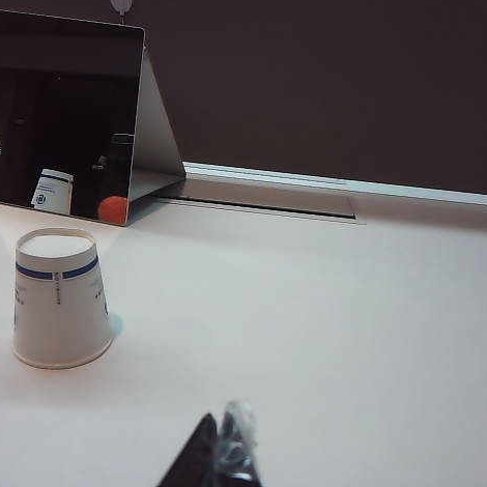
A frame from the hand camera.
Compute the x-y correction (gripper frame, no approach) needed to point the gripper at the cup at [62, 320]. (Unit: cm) left 14.0 centimeters; down 14.6 centimeters
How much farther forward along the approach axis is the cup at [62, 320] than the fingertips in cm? 19.2 centimeters
